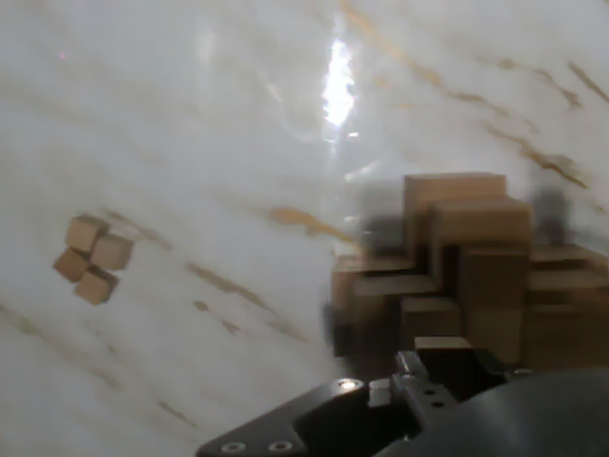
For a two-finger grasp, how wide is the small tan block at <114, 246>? about 2.6 cm
